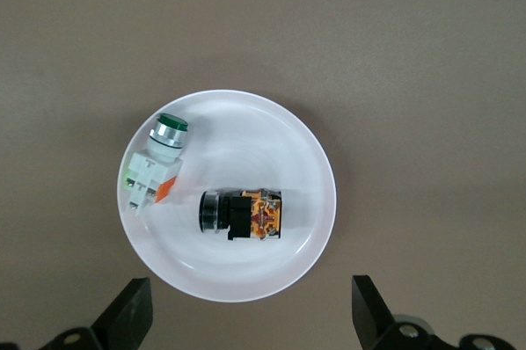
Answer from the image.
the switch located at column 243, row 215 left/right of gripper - Left
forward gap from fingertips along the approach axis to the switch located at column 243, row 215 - 4.4 in
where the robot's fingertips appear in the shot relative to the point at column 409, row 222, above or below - Below
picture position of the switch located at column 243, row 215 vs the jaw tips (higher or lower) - Higher
